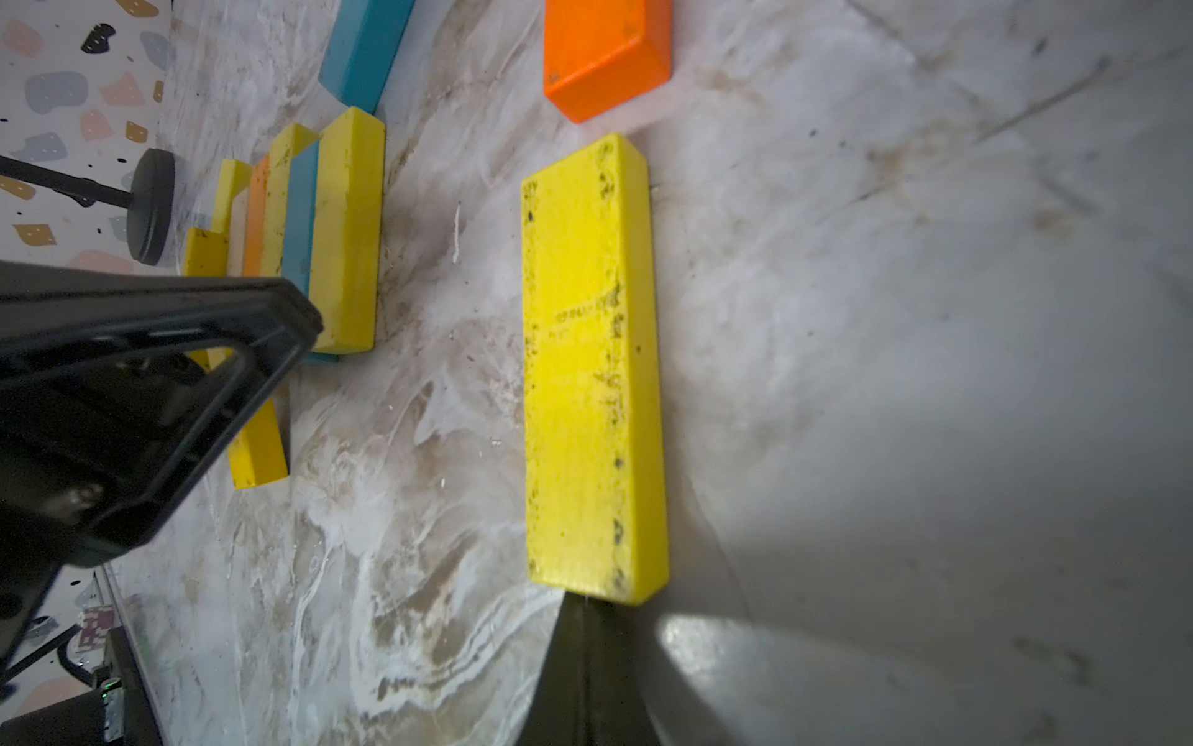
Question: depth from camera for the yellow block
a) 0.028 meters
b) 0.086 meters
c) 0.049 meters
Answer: b

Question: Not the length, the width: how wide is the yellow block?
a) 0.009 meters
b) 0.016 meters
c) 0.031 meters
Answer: c

